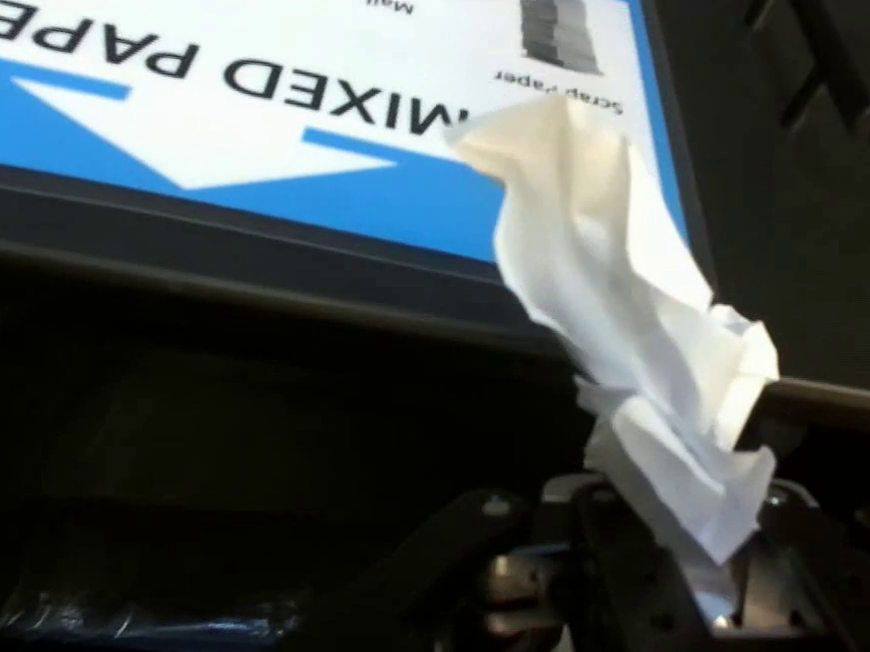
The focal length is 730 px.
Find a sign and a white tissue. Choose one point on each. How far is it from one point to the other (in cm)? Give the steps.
Sign: pixel (268, 108), depth ≈ 20.6 cm
White tissue: pixel (676, 362), depth ≈ 12.7 cm
Offset in the image plane ≈ 12.2 cm
Depth offset = 20.6 − 12.7 = 7.9 cm
Total distance = √(offset in the image plane² + depth offset²) = √(12.2² + 7.9²) = 14.5 cm
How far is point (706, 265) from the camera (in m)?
0.222
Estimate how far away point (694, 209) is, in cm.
23.8
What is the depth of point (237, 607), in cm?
49.1
